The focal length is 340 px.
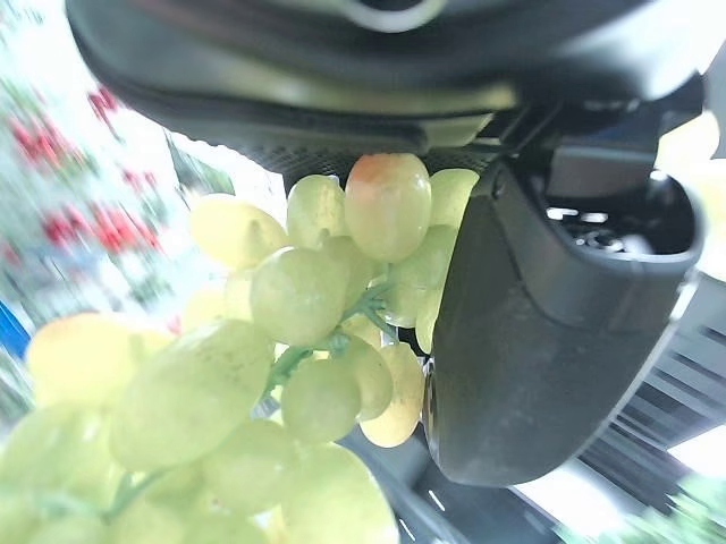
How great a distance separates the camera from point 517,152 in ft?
0.198

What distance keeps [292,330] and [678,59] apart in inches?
3.15

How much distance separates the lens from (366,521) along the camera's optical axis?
86 millimetres

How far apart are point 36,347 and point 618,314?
4.42 inches

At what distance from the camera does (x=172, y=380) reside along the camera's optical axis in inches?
2.76

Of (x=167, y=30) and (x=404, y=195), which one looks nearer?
(x=167, y=30)

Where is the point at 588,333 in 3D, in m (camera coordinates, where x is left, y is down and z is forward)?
(-0.033, 0.008, 0.056)

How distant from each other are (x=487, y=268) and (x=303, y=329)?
0.143ft

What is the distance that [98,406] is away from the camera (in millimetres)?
74

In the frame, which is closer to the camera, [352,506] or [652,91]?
[652,91]

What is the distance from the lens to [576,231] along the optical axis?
0.181 ft

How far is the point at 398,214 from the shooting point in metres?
0.079

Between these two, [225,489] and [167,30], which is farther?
[225,489]

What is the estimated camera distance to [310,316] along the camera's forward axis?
80mm

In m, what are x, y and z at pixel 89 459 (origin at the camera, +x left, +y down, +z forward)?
(0.060, 0.035, 0.070)

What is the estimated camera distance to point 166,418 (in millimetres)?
69

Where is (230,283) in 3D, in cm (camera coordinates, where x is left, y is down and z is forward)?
(4.1, 0.0, 9.3)

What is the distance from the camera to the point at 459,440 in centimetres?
8.2

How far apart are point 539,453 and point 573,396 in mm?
19
